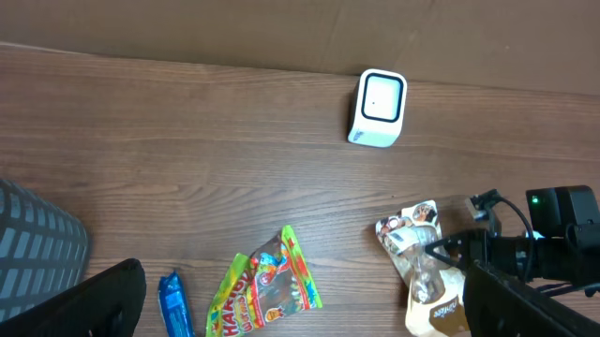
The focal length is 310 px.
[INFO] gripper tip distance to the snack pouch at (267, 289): 38.0 cm
